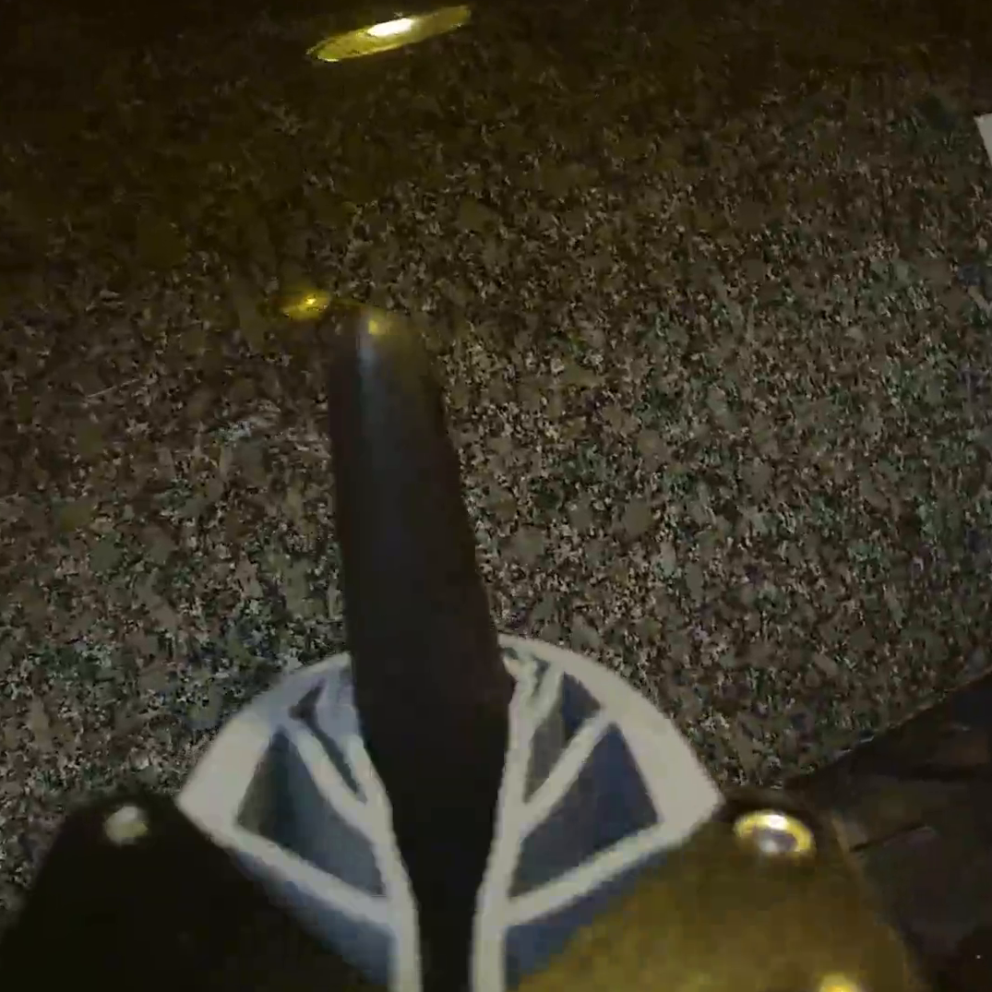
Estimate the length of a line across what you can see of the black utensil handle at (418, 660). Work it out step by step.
Actual size: about 1.7 cm
Opposite edges: (352, 676), (498, 643)
Size in the image = sqrt((498 - 352)^2 + (676 - 643)^2) = 150 px
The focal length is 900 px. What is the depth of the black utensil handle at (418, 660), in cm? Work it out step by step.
Distance from the camera = focal length * actual size / size in the image = 900 * 1.7 / 150 = 10.2 cm
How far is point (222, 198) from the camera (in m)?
0.50
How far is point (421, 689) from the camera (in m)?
0.10
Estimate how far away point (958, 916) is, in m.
0.34
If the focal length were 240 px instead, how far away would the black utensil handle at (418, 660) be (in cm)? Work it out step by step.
Distance from the camera = focal length * actual size / size in the image = 240 * 1.7 / 150 = 2.7 cm
